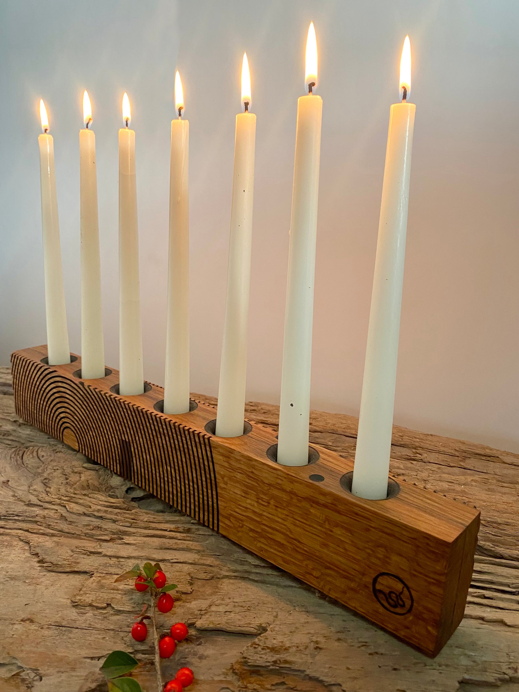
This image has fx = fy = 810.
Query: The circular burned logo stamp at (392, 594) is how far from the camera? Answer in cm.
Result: Looking through the camera, the circular burned logo stamp at (392, 594) is about 48.7 centimeters away.
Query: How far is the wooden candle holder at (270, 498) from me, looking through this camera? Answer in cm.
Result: Along the camera's viewing axis, the wooden candle holder at (270, 498) is 54.0 centimeters out.
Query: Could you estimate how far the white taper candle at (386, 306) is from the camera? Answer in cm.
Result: Measured from the camera, the white taper candle at (386, 306) is 47.6 centimeters away.
